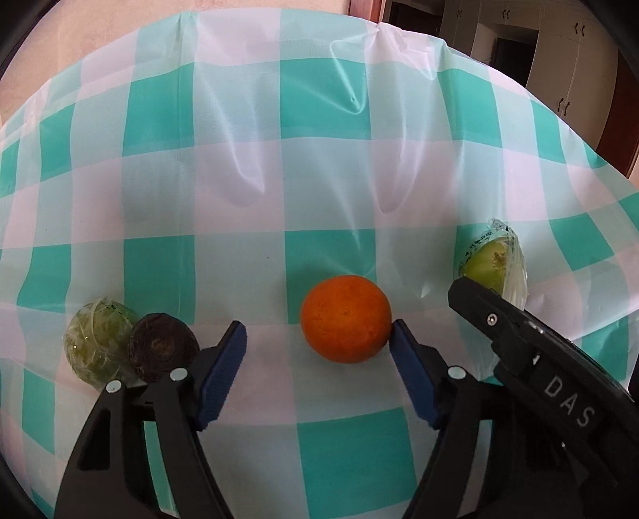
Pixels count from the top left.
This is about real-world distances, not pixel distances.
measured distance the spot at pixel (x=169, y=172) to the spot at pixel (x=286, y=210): 81 mm
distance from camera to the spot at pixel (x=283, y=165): 139 mm
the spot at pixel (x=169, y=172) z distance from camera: 127 mm
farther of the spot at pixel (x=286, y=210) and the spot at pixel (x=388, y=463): the spot at pixel (x=286, y=210)
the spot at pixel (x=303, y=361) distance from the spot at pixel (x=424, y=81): 191 mm
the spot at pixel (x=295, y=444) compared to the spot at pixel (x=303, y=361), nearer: the spot at pixel (x=295, y=444)
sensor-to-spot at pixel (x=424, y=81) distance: 120 mm
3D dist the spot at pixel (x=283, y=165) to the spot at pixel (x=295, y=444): 152 mm
